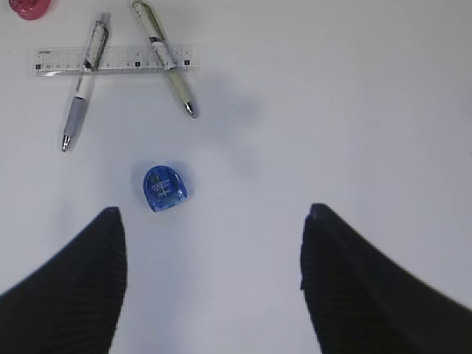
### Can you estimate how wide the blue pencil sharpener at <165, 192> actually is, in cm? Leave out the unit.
3.5

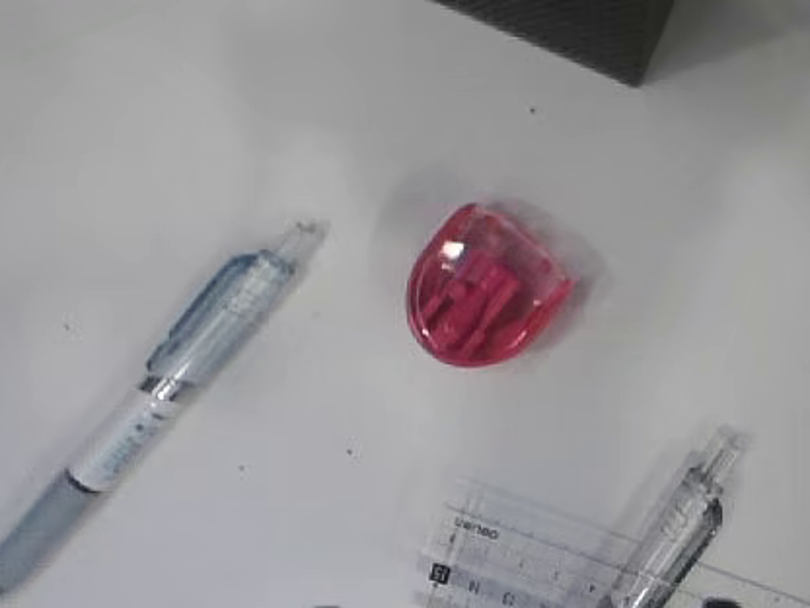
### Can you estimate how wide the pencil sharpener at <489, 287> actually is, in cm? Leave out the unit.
3.7

